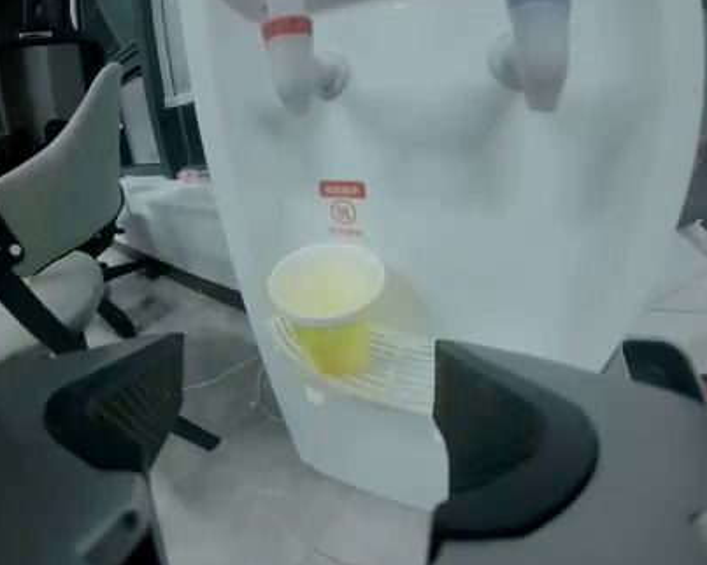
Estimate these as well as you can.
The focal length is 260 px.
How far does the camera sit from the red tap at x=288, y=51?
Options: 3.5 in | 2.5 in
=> 3.5 in
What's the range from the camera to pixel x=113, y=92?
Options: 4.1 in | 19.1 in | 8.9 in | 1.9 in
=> 8.9 in
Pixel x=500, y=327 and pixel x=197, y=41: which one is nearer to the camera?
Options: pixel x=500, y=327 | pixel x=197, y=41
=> pixel x=197, y=41
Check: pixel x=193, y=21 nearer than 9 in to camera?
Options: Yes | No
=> Yes
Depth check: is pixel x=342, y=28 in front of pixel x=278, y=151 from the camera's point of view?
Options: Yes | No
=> Yes
